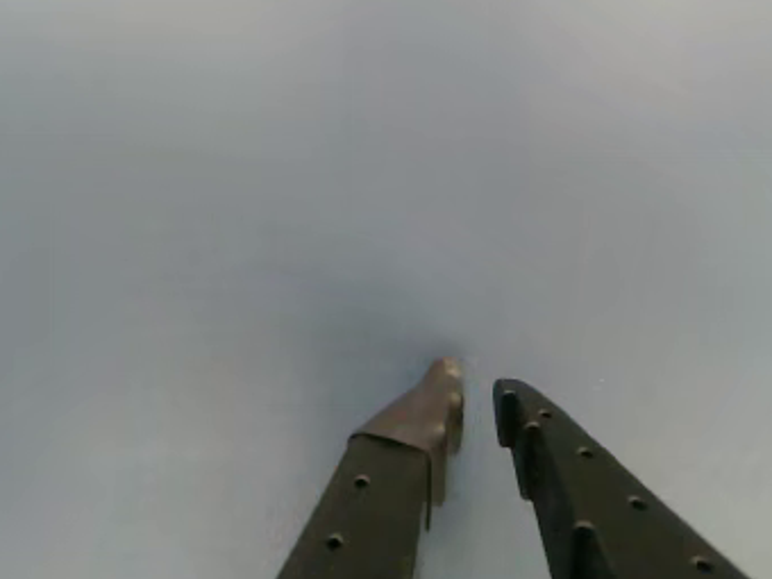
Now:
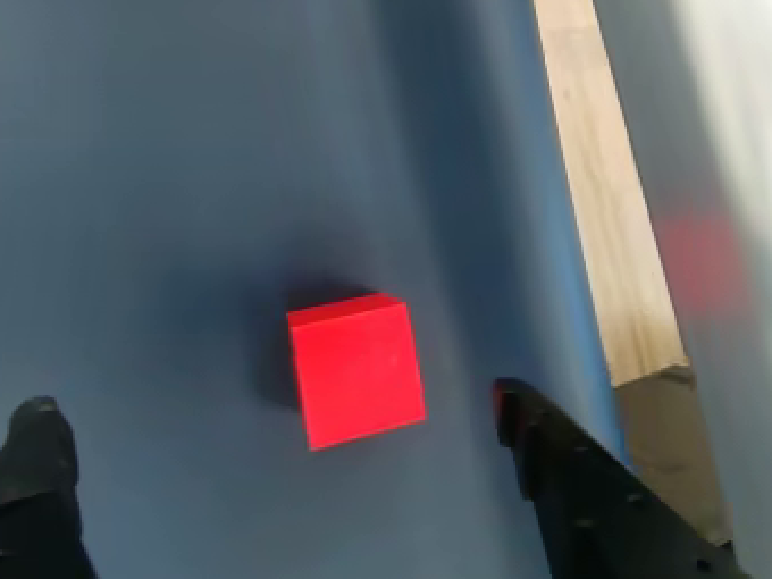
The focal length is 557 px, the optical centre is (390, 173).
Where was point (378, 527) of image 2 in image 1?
out of view
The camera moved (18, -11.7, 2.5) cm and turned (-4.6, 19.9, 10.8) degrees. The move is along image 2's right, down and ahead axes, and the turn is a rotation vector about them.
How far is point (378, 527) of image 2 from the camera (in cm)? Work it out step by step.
Match in image 1: out of view, so can't triangulate
Estimated depth ≈ 18.3 cm
